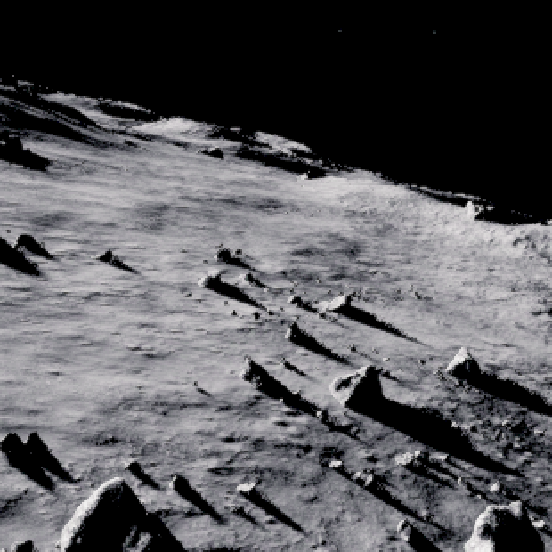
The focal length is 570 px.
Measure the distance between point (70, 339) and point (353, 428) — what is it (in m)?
8.03

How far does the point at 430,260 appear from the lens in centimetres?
5691

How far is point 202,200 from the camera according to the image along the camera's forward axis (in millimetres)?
63902

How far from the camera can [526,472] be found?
17.0 metres

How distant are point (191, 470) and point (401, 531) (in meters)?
3.98

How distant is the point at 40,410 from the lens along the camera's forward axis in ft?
37.6

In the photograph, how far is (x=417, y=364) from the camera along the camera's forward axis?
79.9 ft

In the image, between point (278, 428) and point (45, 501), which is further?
point (278, 428)

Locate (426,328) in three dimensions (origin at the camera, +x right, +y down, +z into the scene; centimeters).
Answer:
(788, 247, 3111)

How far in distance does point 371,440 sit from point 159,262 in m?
17.8

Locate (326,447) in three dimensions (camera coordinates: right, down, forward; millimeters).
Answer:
(1183, 3886, 14500)

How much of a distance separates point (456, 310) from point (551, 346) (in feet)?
18.9

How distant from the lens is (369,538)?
439 inches

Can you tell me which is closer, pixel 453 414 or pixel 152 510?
pixel 152 510

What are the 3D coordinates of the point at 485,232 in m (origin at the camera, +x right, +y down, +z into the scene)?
(28.95, -6.60, 79.67)

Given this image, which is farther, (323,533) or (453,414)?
(453,414)

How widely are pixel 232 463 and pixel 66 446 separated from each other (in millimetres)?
3257

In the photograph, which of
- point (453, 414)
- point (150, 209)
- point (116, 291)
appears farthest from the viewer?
point (150, 209)

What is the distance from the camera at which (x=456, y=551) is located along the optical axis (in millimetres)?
11872

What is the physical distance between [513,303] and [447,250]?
69.1ft

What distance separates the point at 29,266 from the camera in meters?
23.5

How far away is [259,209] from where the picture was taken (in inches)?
2689

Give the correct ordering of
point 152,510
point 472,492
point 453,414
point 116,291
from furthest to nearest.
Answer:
point 116,291
point 453,414
point 472,492
point 152,510
